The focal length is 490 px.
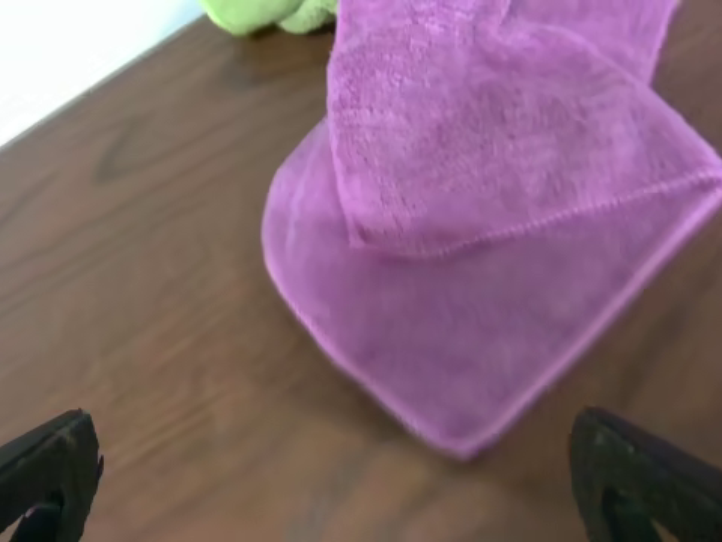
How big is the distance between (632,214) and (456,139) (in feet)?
0.235

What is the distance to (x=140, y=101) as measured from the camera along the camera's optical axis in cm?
30.8

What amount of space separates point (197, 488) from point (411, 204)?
142 millimetres

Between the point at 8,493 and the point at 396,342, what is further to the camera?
the point at 396,342

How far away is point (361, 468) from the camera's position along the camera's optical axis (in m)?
0.175

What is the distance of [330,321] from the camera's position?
0.196m

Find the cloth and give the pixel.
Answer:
[482,240]

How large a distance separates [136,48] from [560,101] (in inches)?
11.79

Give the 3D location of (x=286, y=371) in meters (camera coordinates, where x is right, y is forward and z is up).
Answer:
(-0.031, 0.199, -0.041)

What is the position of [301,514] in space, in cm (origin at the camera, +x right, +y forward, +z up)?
(-2.2, 17.4, -8.7)

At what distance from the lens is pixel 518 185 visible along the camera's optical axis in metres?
0.197

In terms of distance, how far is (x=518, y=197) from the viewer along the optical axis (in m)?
0.196

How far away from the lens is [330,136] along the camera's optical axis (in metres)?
0.202

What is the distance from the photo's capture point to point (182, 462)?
0.638 feet

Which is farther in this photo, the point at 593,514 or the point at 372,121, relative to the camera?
the point at 372,121

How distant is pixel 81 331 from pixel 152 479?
0.090 meters

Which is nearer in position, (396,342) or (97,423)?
(396,342)

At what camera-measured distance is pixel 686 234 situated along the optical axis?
0.179 m
